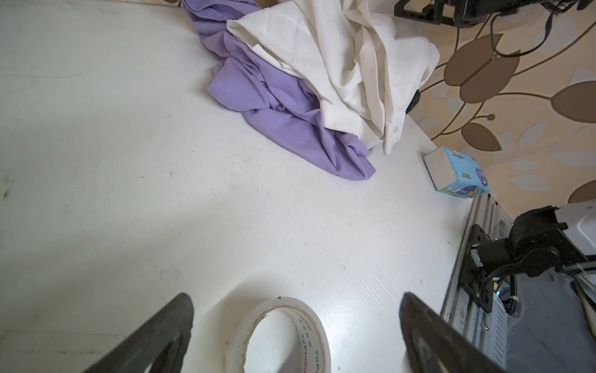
Question: Sideways move to line up with the tape roll located at (280, 336), please. I need it in cm.
Answer: left 1.6 cm

Question: how far forward along the gripper's pointing direction is the tape roll located at (280, 336) relative to the finger tips
I need it in cm.
Answer: 7.1 cm

Question: In the camera's picture, would you move the gripper up or down to point at the tape roll located at (280, 336)?
Answer: down

